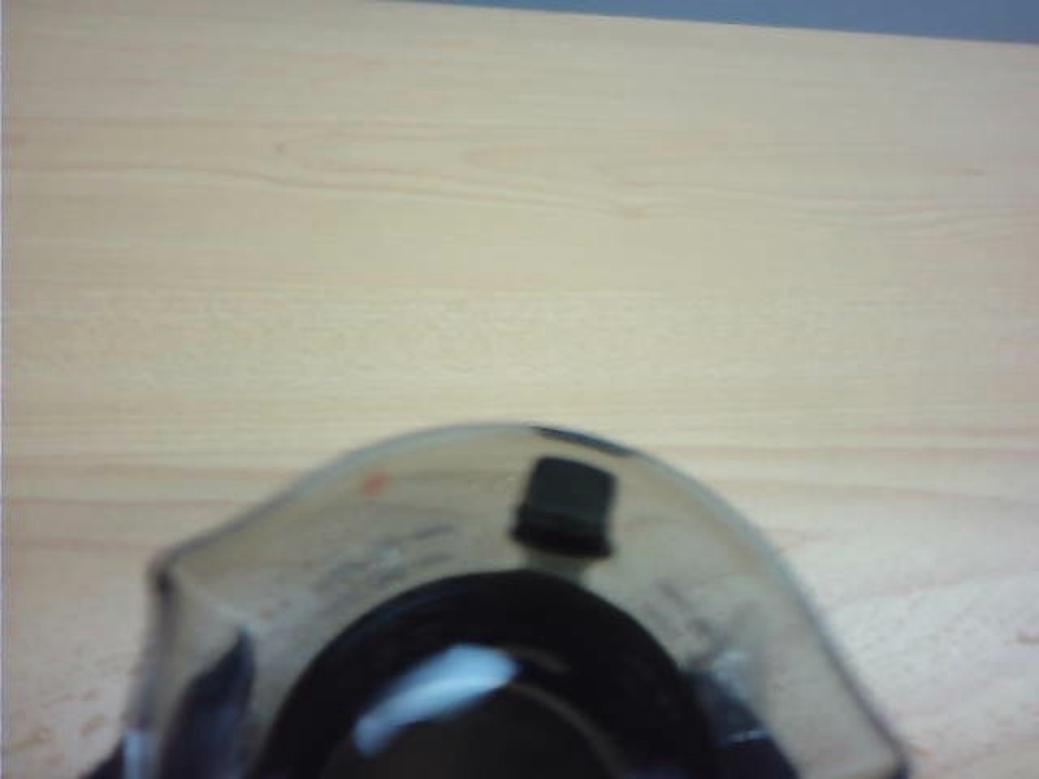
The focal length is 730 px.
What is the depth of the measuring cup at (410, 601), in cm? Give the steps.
Actual size ≈ 11.8 cm
Endpoints: (151, 601), (807, 601)
Size in the image = 807 - 151 = 656 px
Distance = focal length * actual size / size in the image = 730 * 11.8 / 656 = 13.1 cm
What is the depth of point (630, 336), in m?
0.198
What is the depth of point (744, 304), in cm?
21.5
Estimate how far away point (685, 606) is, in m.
0.138
